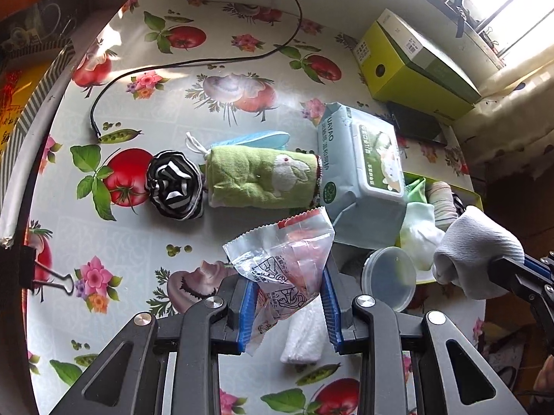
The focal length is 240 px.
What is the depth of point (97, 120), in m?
0.215
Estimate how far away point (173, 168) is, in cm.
20.9
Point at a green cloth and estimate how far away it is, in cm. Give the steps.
Pixel: (244, 176)
Edges: (206, 175), (319, 178)
Size in the image = sqrt((319 - 206)^2 + (178 - 175)^2) = 113 px
Physical size ≈ 11.1 cm
Distance from the camera = focal length * physical size / size in the image = 240 * 11.1 / 113 = 23.6 cm
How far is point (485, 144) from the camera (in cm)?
47.7
